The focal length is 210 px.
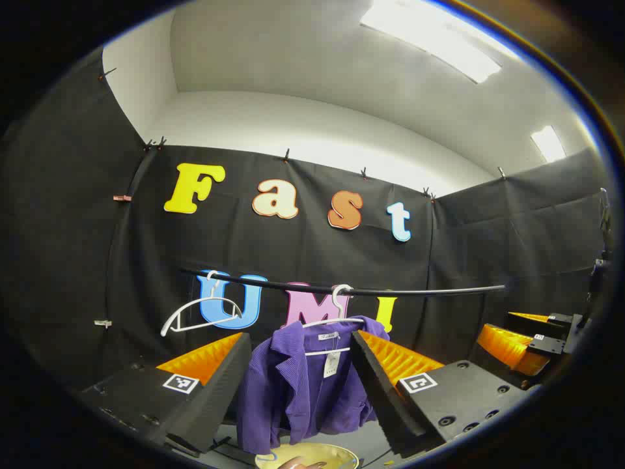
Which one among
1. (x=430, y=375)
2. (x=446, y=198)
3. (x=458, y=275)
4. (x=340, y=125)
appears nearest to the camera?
(x=430, y=375)

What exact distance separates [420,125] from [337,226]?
1.949m

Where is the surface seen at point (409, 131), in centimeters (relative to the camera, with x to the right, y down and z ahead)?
(110.2, -131.2, 189.2)

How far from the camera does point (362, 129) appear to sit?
178.1cm

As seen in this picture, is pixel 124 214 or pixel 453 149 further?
pixel 453 149

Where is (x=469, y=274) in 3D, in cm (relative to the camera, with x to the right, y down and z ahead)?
(89.4, 24.9, 91.8)

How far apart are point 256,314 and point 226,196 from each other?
689 millimetres

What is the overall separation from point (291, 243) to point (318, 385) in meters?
0.741

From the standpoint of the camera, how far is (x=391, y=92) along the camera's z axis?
1.550 meters

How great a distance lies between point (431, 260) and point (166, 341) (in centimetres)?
165.8

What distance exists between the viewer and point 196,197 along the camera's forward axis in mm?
952

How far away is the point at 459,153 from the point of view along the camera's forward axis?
2.039 meters

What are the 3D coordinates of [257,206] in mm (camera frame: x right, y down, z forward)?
(-279, -162, 1027)

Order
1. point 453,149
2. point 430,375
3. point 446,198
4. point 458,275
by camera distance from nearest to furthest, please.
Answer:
1. point 430,375
2. point 458,275
3. point 446,198
4. point 453,149

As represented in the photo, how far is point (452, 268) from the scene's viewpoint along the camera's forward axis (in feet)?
3.474

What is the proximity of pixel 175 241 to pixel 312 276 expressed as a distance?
2.361 ft

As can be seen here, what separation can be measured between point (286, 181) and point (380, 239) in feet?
2.124

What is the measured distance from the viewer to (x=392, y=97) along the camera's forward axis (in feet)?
5.285

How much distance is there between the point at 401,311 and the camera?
107.6 centimetres

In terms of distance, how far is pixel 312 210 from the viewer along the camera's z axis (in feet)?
3.621

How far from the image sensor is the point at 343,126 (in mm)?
1750

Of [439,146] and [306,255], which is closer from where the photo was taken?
[306,255]

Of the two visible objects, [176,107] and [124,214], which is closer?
[124,214]
